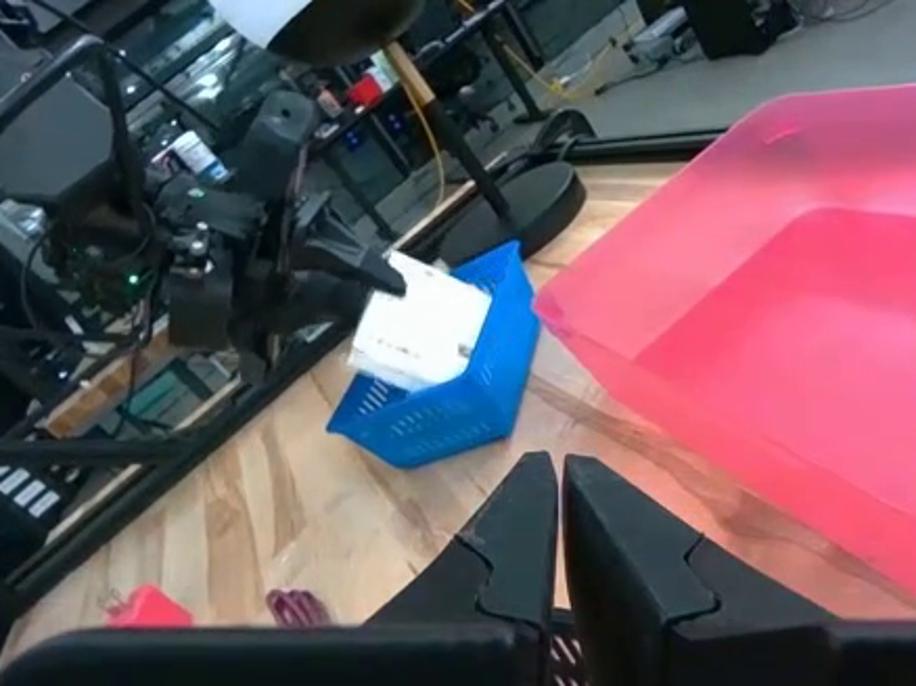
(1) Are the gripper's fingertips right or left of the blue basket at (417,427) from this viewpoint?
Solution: right
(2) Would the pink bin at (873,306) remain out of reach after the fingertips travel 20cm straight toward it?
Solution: yes
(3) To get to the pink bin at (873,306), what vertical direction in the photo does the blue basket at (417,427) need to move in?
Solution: up
